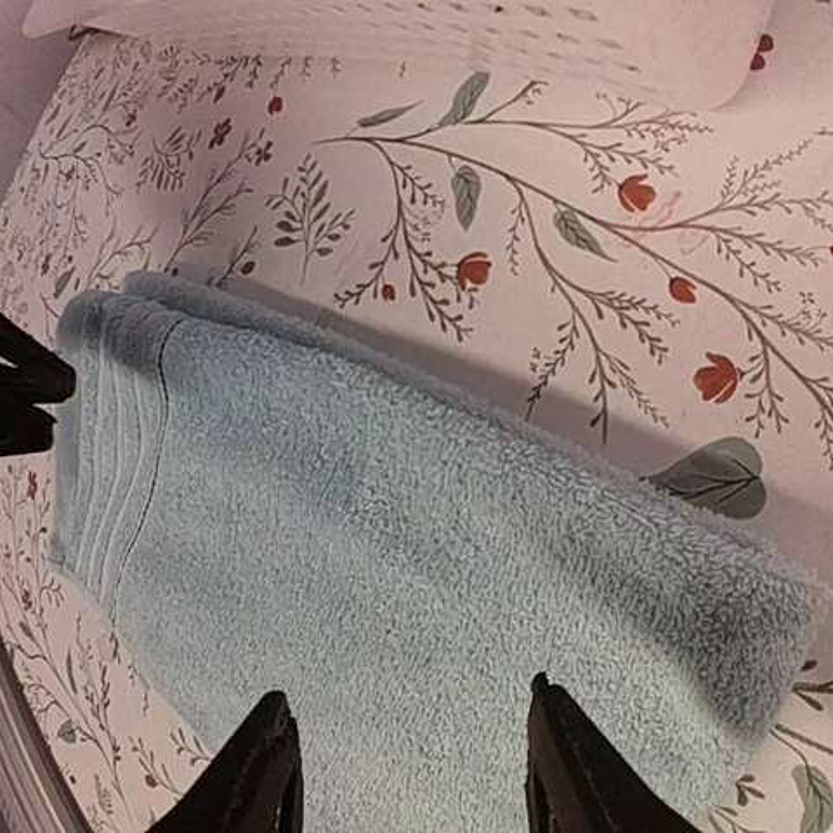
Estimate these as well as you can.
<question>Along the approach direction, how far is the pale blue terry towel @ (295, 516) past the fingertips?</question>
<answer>Something like 86 millimeters.</answer>
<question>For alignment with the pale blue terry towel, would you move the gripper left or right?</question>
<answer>Left for the pale blue terry towel.</answer>
